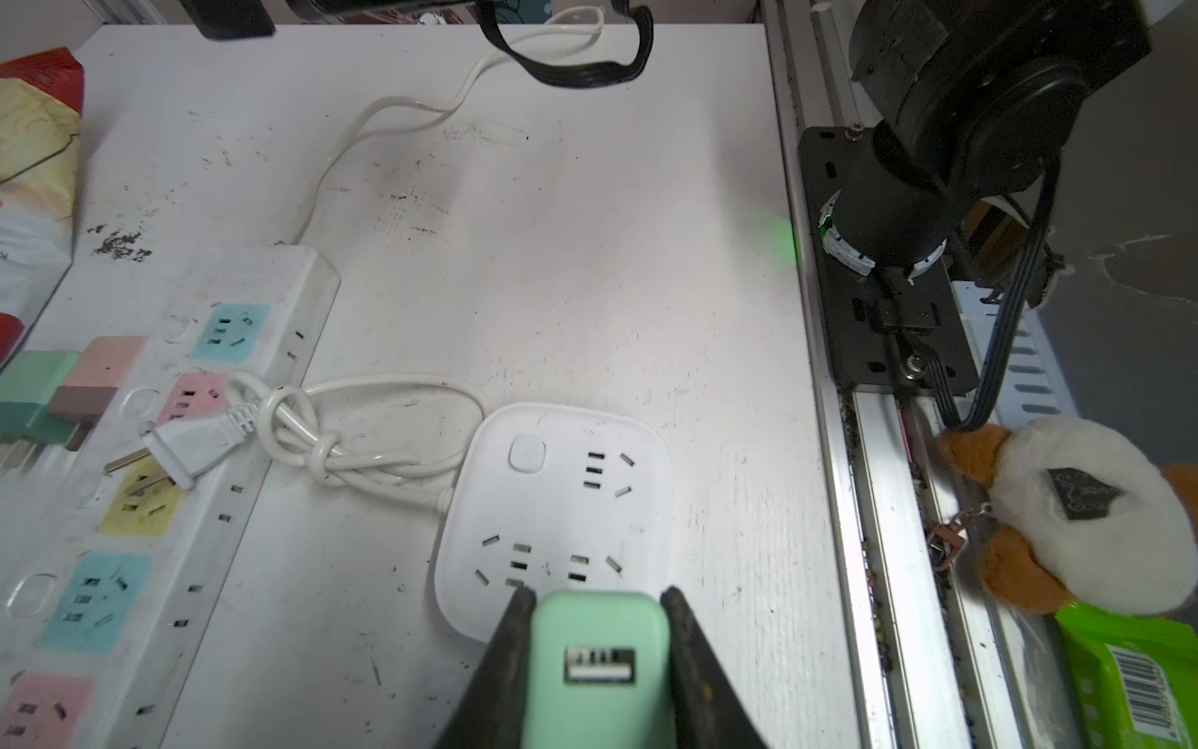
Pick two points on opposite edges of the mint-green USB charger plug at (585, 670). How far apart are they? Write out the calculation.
Actual size ≈ 2.4 cm
Edge pixels: (529, 670), (668, 670)
Size in the image = 668 - 529 = 139 px
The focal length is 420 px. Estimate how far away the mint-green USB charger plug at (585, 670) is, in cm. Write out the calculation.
Distance = focal length × actual size / size in the image = 420 × 2.4 / 139 = 7.3 cm
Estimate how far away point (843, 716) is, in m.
0.174
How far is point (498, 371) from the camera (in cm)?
25.0
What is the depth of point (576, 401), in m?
0.240
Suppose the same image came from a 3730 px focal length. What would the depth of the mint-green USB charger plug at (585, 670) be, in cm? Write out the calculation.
Distance = focal length × actual size / size in the image = 3730 × 2.4 / 139 = 64.4 cm
